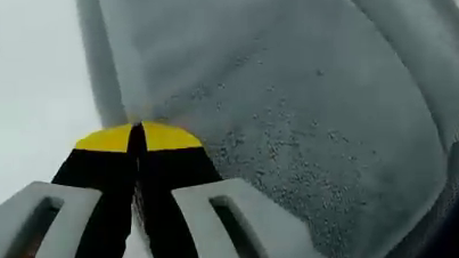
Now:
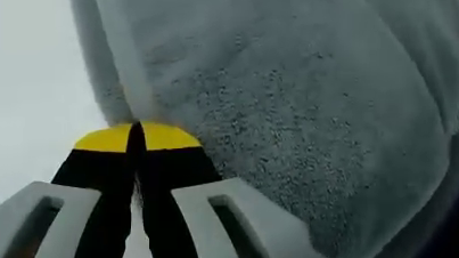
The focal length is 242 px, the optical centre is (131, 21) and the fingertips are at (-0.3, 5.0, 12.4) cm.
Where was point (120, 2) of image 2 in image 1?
[126, 11]
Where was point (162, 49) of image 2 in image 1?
[166, 59]
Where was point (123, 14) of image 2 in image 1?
[129, 22]
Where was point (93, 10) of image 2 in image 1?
[99, 17]
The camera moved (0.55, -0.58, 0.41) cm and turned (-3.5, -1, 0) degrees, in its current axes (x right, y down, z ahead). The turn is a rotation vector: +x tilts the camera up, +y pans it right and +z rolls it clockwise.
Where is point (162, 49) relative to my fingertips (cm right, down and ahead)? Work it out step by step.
Same point in image 1: (166, 59)
Lens distortion: small
With the camera's turn undone = (166, 59) rotated by (3.5, 1, 0) degrees = (170, 44)
Shift in x = 170 - 162 = 8 px, too small to triangulate
Depth ≈ 14.0 cm
Right of the camera = (x - centre x) × depth / focal length = (162 - 131) × 14.0 / 242 = 1.8 cm
Down from the camera = (y - centre y) × depth / focal length = (49 - 21) × 14.0 / 242 = 1.6 cm
Offset = (right, down, depth) - fingertips = (1.8, 1.6, 14.0) - (-0.3, 5.0, 12.4) = (2.1, -3.4, 1.6) cm
If I closed now, would that point be between the fingertips? no
